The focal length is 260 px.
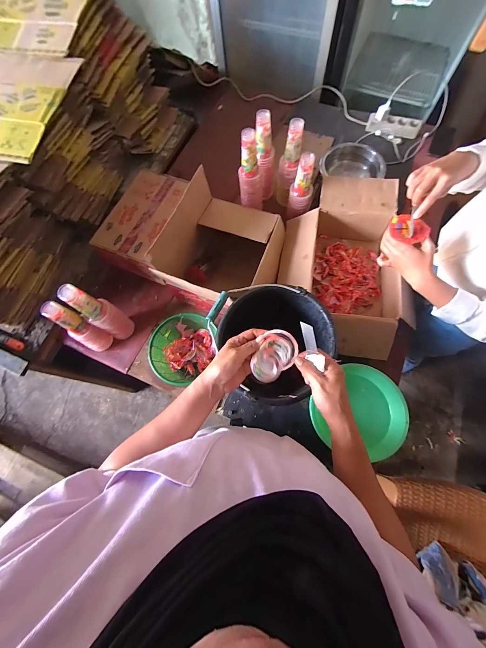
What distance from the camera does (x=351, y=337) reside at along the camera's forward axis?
737 mm

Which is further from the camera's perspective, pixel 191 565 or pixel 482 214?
pixel 482 214

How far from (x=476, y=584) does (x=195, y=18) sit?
2.857 meters

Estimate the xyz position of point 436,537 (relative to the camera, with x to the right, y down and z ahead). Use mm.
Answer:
(716, 789, 960)

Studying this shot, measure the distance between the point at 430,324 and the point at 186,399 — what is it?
2.345ft

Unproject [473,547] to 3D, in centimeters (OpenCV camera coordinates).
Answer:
(84.0, 81.7, 94.7)

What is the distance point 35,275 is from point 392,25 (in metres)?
1.872

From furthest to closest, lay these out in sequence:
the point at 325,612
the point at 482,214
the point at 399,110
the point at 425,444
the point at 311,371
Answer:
the point at 425,444 → the point at 399,110 → the point at 482,214 → the point at 311,371 → the point at 325,612

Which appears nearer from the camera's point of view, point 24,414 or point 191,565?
point 191,565

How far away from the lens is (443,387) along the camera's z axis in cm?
130.0

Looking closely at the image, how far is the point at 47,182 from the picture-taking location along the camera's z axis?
0.733m

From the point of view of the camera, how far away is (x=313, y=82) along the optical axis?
44.80 inches

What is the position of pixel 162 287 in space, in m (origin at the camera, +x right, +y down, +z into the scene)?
(-0.272, -0.125, 0.881)

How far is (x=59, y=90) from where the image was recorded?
2.291 feet

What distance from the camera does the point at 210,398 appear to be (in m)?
0.428

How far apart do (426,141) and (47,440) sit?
223.7cm

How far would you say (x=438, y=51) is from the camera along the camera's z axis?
1046 millimetres

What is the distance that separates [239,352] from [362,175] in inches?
36.46

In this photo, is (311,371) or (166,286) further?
(166,286)

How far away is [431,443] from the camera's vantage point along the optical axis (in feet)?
4.316

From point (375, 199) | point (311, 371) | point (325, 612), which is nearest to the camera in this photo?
point (325, 612)

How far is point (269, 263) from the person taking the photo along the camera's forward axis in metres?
0.807

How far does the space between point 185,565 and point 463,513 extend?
126.7cm
